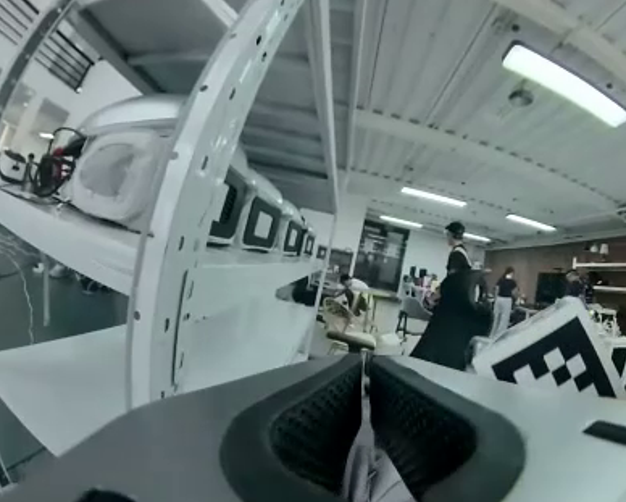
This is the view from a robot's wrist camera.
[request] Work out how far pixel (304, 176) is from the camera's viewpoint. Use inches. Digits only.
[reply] 46.9
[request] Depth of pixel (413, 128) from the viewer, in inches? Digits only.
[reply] 103.7
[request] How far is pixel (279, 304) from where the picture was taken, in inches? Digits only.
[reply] 83.9
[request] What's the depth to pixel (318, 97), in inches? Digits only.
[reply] 19.4
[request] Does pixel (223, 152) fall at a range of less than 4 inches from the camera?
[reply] No
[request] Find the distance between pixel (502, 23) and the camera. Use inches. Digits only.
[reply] 37.7
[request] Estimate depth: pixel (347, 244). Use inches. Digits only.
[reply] 199.7
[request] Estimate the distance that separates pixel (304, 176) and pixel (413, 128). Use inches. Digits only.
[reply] 88.7
